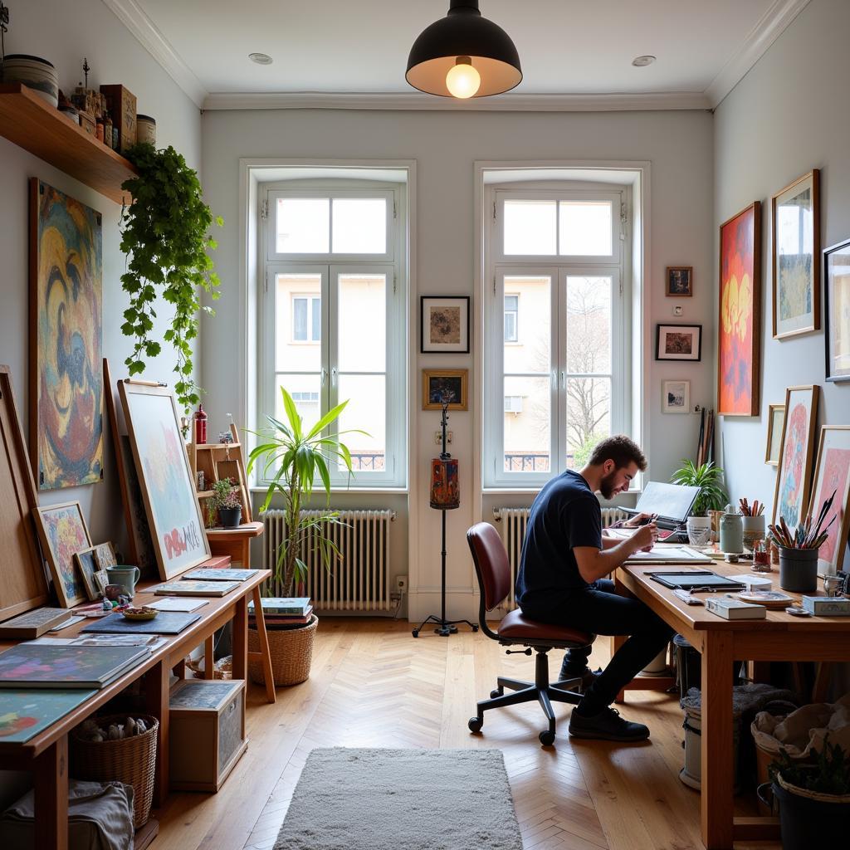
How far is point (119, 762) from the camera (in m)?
2.486
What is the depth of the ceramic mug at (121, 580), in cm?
305.7
